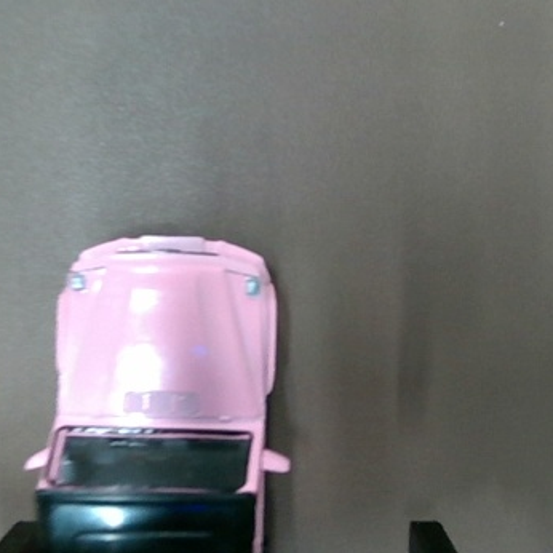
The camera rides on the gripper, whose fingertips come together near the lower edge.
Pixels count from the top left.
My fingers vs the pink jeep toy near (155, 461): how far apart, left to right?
I'd say 1.3 centimetres to the left.
